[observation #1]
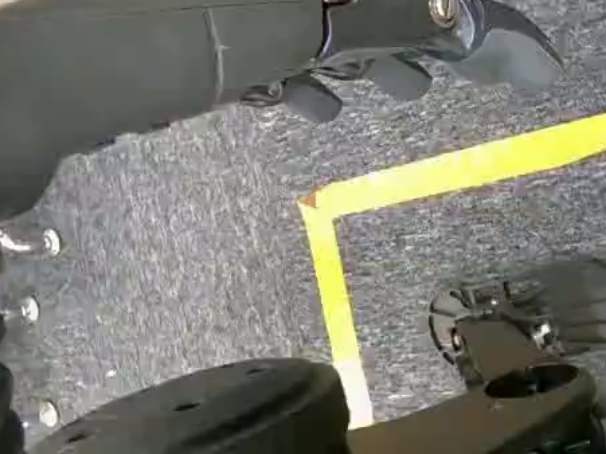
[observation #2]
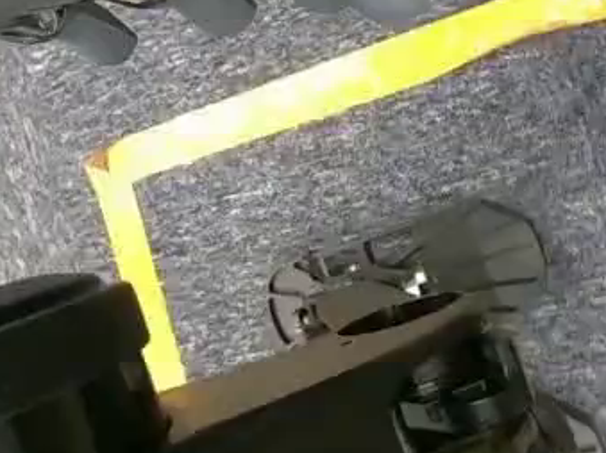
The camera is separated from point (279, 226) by 705 millimetres.
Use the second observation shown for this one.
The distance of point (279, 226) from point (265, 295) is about 67 millimetres.
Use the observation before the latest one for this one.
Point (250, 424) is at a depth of 168 millimetres.
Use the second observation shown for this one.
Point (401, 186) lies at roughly 659 millimetres from the camera.
